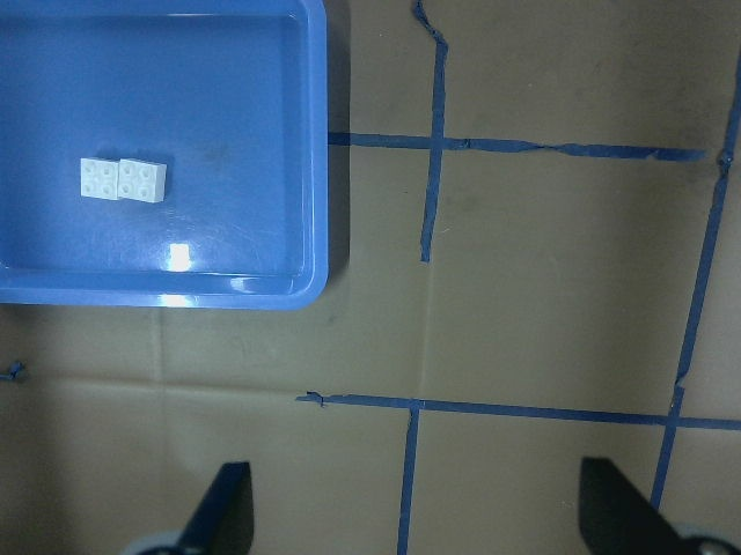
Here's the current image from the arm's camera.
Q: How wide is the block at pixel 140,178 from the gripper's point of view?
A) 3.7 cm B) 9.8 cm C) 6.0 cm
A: A
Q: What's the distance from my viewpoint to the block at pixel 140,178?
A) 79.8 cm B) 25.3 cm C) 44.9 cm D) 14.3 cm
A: C
